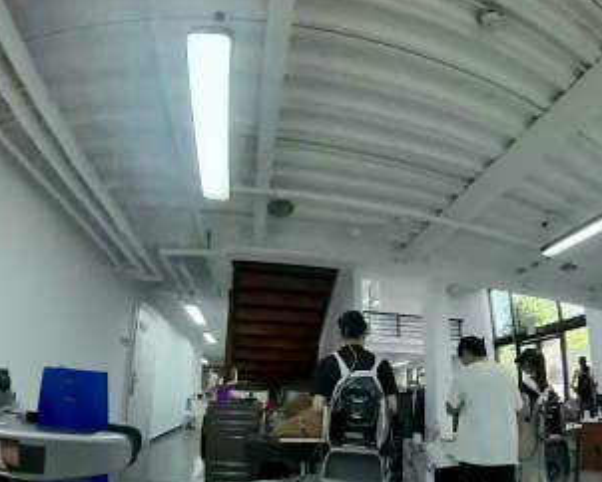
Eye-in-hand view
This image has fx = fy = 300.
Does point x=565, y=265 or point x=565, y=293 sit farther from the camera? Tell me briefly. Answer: Point x=565, y=293, it's more distant.
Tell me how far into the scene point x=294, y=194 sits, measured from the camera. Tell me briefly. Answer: I'd say 2.3 m.
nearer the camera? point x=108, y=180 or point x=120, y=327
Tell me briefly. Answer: Point x=108, y=180, by the look of it.
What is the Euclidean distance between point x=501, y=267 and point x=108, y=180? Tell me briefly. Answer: It comes to 4.6 m.
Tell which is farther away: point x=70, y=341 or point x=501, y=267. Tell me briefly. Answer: The more distant is point x=501, y=267.
